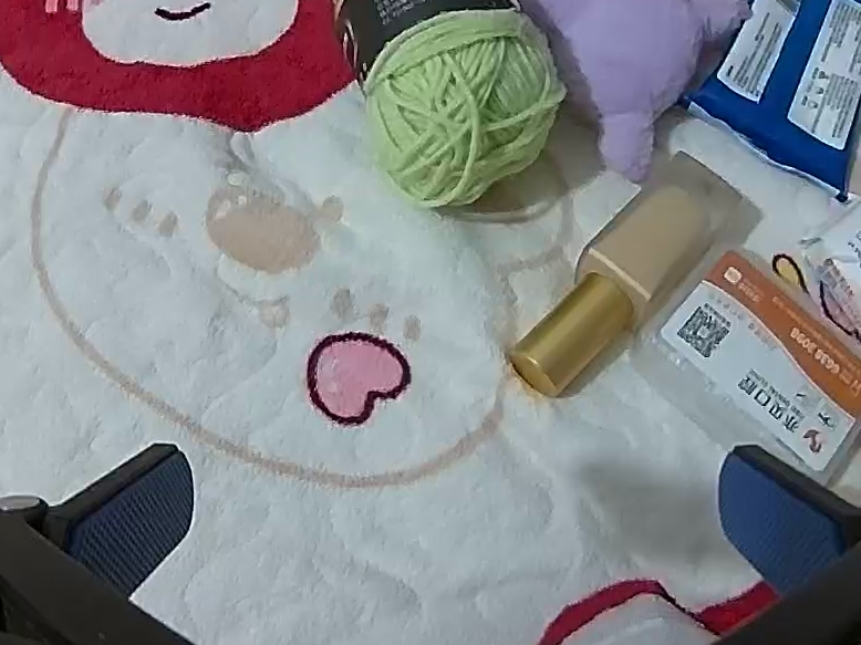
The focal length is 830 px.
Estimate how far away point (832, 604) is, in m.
0.072
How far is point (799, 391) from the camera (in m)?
0.277
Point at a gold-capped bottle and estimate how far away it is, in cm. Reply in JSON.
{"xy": [616, 287], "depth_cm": 30.1}
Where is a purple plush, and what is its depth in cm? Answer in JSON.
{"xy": [633, 43], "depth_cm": 32.9}
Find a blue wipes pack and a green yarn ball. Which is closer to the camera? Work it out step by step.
Blue wipes pack: pixel (805, 60), depth ~ 35.1 cm
Green yarn ball: pixel (450, 65), depth ~ 28.4 cm
Compare the depths: 28.4 < 35.1
Closer: green yarn ball
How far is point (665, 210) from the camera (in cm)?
31.1
